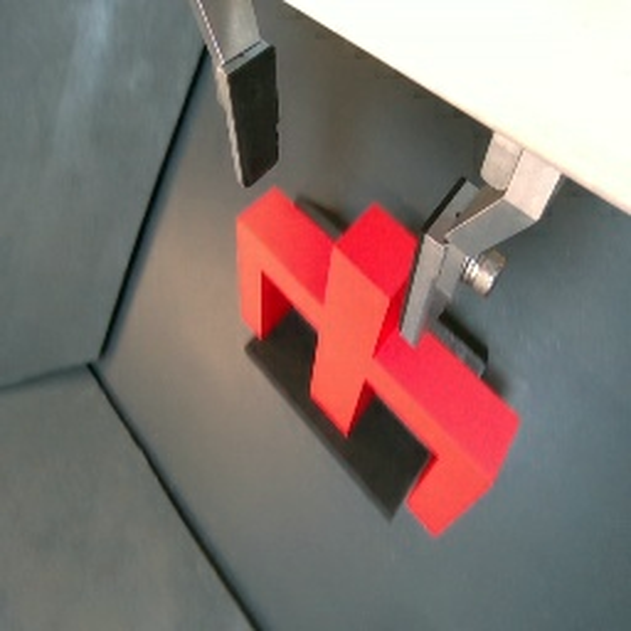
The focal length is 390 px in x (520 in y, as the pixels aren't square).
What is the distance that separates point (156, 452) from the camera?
349 millimetres

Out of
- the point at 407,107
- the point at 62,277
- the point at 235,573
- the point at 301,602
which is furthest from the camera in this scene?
the point at 62,277

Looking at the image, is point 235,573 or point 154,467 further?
point 154,467

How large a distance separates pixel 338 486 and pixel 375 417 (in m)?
0.055

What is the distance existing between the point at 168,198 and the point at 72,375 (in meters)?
0.171

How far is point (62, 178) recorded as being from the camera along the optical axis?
0.309 m

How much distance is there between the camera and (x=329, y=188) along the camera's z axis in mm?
263

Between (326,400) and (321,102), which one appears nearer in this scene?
(326,400)

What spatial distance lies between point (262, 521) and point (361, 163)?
212 mm

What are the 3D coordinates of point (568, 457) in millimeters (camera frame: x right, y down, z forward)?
(140, 58, 206)

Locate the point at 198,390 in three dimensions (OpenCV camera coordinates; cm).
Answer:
(-9.3, 4.8, 32.3)

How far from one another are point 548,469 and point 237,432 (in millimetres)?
212

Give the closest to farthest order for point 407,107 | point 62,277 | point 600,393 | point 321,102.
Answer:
point 600,393 < point 407,107 < point 321,102 < point 62,277

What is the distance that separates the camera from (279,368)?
0.248 meters

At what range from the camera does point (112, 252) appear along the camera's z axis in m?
0.335

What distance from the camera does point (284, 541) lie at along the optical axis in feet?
0.951

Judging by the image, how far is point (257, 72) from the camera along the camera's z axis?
0.466 feet

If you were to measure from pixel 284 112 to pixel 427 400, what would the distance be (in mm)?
187

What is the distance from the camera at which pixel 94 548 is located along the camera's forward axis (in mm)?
314

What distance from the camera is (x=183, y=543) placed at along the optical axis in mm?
320

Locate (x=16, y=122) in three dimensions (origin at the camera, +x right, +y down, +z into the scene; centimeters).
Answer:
(-22.3, -11.1, 29.1)

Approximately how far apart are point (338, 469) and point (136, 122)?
0.834 feet

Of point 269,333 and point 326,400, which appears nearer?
point 326,400
